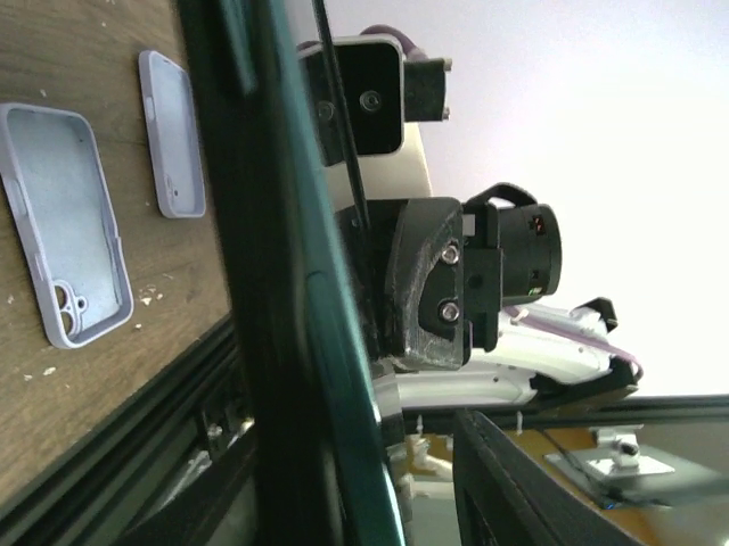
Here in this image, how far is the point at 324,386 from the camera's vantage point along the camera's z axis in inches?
2.83

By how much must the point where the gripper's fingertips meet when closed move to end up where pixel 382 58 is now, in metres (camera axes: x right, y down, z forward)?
(0.004, -0.115, 0.069)

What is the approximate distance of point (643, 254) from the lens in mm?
746

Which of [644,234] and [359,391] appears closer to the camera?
[359,391]

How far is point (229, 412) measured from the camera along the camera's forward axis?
19.01 inches

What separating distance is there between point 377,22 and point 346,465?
2.517ft

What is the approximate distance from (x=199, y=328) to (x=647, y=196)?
0.706 metres

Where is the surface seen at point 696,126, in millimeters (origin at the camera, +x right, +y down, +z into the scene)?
(510, -234, 687)

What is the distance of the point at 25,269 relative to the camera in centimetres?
26.7

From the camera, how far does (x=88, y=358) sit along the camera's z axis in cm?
31.1

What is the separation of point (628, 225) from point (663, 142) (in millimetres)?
138

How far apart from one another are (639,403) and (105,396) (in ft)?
2.785

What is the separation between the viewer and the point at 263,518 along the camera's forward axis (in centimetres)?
7.2

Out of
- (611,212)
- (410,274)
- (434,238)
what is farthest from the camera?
(611,212)

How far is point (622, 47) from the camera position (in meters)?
0.673

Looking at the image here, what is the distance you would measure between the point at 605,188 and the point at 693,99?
0.176 metres

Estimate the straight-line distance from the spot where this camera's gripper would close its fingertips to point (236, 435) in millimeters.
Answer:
450

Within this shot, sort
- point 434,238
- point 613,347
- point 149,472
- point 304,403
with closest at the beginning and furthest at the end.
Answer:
point 304,403
point 434,238
point 149,472
point 613,347

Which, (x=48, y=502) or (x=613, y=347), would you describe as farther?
(x=613, y=347)

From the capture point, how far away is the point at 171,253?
1.406 ft

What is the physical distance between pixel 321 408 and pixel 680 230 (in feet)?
2.769

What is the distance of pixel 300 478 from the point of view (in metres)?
0.074

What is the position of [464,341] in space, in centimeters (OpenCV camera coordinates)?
(3.8, 2.6, 18.0)

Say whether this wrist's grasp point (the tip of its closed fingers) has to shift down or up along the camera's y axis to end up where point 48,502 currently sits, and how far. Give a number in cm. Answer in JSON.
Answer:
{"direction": "down", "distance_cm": 10.3}

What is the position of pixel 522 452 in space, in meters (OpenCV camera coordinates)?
(0.025, 0.029, 0.072)

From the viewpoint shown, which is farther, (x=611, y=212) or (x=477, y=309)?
(x=611, y=212)

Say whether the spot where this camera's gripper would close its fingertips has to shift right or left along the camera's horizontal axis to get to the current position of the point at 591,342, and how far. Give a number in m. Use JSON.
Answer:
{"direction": "right", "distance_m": 0.196}
